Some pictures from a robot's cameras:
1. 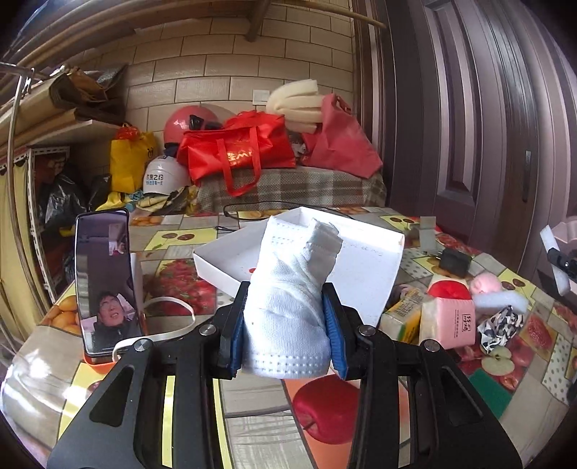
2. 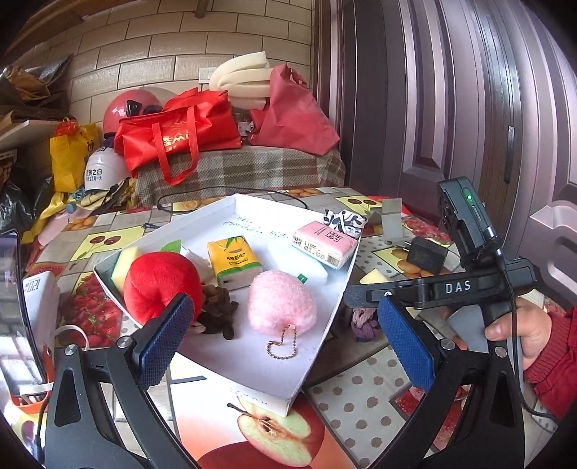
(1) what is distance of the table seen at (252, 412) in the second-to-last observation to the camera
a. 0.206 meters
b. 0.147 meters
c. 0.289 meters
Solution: b
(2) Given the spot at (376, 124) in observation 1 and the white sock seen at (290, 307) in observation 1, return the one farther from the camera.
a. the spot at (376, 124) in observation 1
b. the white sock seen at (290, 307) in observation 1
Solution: a
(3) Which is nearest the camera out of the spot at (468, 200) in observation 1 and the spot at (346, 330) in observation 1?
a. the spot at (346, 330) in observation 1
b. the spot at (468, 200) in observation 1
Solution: a
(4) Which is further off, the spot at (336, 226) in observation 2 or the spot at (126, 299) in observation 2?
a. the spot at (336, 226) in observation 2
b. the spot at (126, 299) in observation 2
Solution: a
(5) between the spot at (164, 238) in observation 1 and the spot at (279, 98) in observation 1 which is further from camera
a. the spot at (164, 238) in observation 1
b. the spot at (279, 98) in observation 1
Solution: b
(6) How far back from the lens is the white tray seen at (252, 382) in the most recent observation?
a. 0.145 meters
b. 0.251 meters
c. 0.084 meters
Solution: a
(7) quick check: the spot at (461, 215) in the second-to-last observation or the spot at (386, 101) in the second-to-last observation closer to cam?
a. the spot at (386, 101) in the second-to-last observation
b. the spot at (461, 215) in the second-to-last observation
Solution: b
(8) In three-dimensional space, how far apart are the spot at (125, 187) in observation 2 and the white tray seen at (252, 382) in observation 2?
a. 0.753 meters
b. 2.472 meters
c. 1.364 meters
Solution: a
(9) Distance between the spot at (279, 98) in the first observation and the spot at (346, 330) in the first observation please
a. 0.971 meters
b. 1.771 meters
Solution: a
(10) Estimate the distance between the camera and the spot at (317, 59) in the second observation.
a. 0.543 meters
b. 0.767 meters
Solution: b
